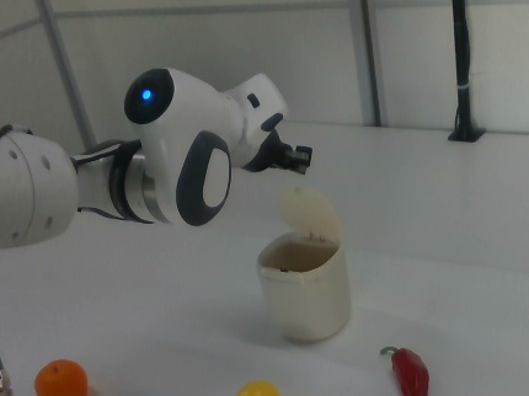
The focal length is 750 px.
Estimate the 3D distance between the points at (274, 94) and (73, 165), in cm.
32.8
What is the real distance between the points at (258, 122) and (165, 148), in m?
0.147
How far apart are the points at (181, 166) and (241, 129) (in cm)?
11.8
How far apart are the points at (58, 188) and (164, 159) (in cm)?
19.1
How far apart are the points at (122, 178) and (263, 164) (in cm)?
21.1
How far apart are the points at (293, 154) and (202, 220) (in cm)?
21.4
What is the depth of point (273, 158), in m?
1.042
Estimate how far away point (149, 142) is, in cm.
85.9
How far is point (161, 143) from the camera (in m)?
0.856
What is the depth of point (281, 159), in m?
1.071
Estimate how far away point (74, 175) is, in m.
0.710
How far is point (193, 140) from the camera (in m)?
0.875
